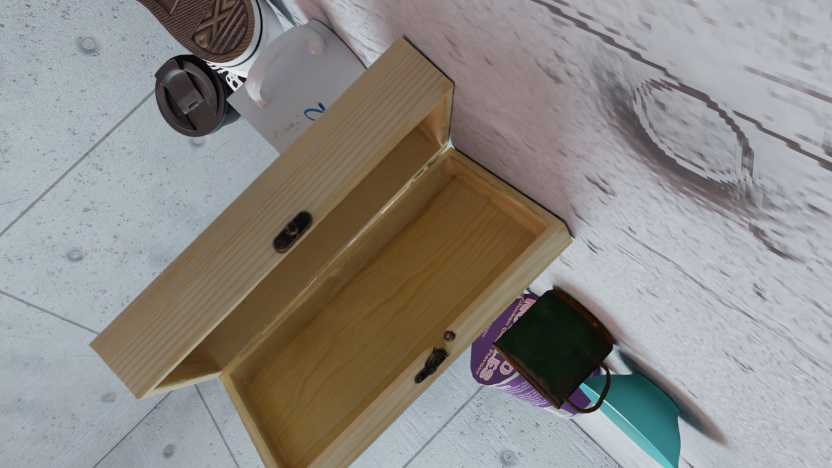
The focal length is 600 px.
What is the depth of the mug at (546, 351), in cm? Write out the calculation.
Endpoints: (522, 315), (605, 398)
Physical size ~ 11.0 cm
Size in pixels = sqrt((605 - 522)**2 + (398 - 315)**2) = 117 px
Depth = focal length * physical size / size in pixels = 600 * 11.0 / 117 = 56.4 cm
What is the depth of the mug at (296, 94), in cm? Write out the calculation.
Endpoints: (250, 124), (338, 36)
Physical size ~ 10.2 cm
Size in pixels = sqrt((338 - 250)**2 + (124 - 36)**2) = 124 px
Depth = focal length * physical size / size in pixels = 600 * 10.2 / 124 = 49.4 cm
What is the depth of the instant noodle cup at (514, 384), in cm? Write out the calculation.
Endpoints: (513, 302), (569, 417)
Physical size ~ 15.5 cm
Size in pixels = sqrt((569 - 513)**2 + (417 - 302)**2) = 128 px
Depth = focal length * physical size / size in pixels = 600 * 15.5 / 128 = 72.7 cm
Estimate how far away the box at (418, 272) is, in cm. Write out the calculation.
Endpoints: (340, 291), (519, 249)
Physical size ~ 21.5 cm
Size in pixels = sqrt((519 - 340)**2 + (291 - 249)**2) = 184 px
Depth = focal length * physical size / size in pixels = 600 * 21.5 / 184 = 70.1 cm
